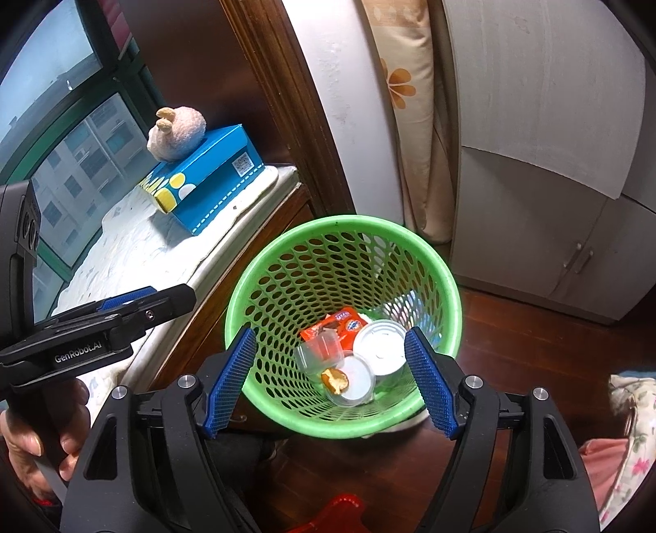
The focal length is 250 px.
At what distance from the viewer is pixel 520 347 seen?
0.575 metres

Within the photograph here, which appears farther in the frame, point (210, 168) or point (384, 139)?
point (384, 139)

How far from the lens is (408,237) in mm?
302

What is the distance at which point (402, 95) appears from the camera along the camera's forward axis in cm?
44.6

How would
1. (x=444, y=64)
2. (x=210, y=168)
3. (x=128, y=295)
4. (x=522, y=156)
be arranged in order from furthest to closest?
(x=444, y=64), (x=522, y=156), (x=210, y=168), (x=128, y=295)

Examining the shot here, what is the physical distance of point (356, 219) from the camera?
334 mm

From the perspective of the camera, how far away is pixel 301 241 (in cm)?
35.0

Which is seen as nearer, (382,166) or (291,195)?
(291,195)

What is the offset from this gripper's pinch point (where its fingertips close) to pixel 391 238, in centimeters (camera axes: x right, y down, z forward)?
(7.9, -7.1, 19.2)

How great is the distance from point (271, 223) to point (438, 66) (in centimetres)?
54.3

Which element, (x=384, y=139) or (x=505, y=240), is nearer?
(x=505, y=240)

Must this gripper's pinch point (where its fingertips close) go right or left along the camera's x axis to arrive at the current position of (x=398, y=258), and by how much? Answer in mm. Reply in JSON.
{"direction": "right", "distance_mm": 92}

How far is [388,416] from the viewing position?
19.6 cm

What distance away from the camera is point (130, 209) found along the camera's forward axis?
58.5 cm

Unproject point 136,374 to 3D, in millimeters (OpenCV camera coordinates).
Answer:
(-237, 135, 220)

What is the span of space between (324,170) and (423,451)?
0.718 meters

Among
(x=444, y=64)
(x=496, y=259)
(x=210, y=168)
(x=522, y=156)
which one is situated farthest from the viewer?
(x=496, y=259)

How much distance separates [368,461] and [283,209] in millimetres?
670

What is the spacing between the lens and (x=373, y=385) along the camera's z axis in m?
0.358

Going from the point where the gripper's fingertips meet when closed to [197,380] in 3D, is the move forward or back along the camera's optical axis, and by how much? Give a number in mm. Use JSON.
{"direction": "back", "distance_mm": 58}

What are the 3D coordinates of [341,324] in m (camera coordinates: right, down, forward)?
(0.021, 0.109, 0.455)

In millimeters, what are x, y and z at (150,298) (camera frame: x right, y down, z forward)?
(-103, 20, 118)

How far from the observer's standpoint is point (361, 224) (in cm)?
33.3

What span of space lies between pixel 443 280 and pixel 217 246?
10.86 inches

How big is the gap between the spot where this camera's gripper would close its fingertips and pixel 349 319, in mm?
337

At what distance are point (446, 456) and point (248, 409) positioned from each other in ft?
1.742

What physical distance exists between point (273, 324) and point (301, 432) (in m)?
0.192
